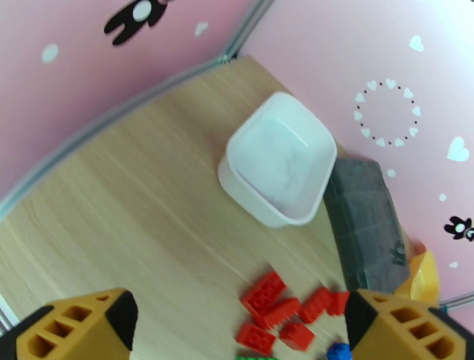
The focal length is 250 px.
The white container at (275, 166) is located 37.1 cm from the end effector's fingertips.
The gap from the gripper tips to the small red lego at (259, 340) is around 25.1 cm.
